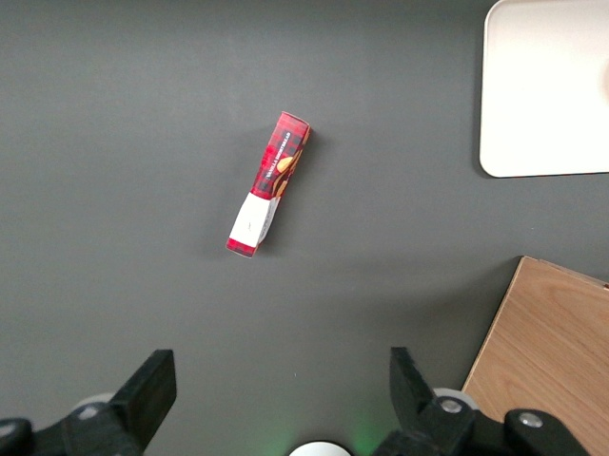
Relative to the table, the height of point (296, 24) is 0.0 centimetres.
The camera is 61.8 centimetres above the table.
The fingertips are 47.0 centimetres off the table.
